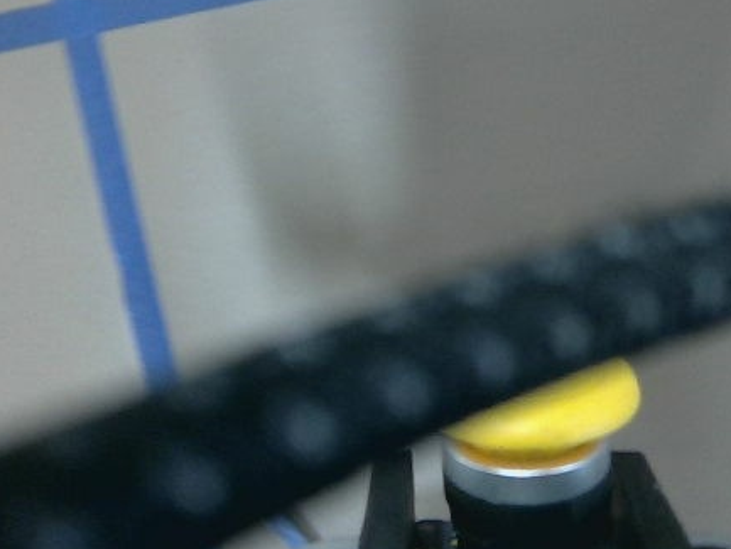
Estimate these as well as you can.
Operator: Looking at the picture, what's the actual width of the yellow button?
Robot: about 1.2 centimetres
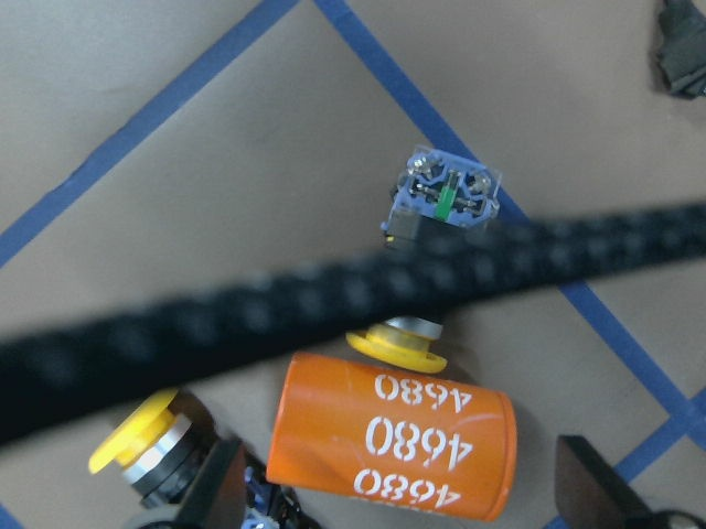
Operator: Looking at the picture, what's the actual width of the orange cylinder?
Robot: about 4.4 centimetres
